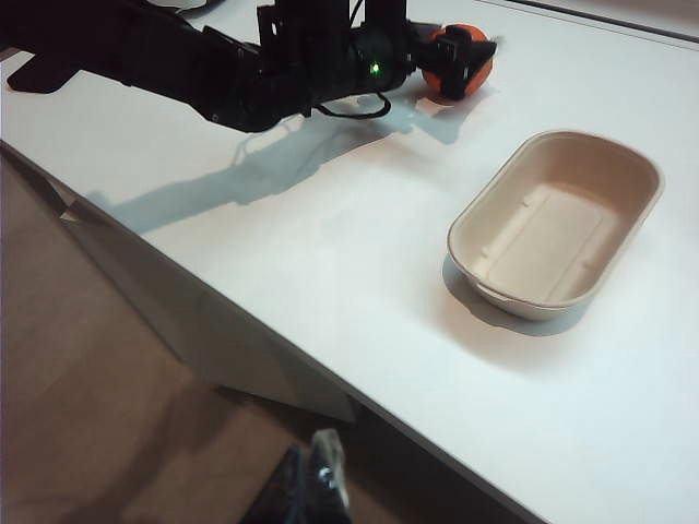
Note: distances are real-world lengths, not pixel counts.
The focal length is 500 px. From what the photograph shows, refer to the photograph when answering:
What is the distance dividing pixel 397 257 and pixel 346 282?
0.050 m

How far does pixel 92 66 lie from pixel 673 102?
53.6 cm

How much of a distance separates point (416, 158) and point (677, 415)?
31.1 centimetres

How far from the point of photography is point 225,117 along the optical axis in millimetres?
393

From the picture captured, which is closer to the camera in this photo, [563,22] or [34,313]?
[563,22]

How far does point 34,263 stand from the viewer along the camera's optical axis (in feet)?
5.008

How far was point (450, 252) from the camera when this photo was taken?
362 millimetres

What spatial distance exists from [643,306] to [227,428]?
0.968 metres

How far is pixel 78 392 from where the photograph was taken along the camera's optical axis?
123.2 cm

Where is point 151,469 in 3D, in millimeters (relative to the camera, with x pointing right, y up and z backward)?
(-446, -457, -1090)

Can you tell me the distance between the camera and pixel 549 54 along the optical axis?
1.948ft

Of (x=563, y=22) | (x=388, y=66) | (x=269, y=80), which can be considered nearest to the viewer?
(x=269, y=80)

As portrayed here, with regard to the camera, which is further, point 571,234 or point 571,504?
point 571,234

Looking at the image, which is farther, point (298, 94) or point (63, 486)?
point (63, 486)

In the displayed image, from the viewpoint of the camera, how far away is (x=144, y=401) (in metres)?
1.194

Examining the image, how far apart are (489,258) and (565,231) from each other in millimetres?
72

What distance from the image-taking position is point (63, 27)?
0.296 m

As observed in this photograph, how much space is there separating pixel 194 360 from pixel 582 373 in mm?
908

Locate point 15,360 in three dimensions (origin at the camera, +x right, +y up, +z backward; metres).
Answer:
(-0.895, -0.264, -1.312)

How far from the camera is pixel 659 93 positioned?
0.527m

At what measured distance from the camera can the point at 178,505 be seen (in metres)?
1.035

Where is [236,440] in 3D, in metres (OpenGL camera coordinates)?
(-0.265, -0.400, -1.106)

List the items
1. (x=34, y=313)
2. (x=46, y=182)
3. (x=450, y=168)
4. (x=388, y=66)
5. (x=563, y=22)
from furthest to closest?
(x=34, y=313) > (x=46, y=182) > (x=563, y=22) > (x=450, y=168) > (x=388, y=66)
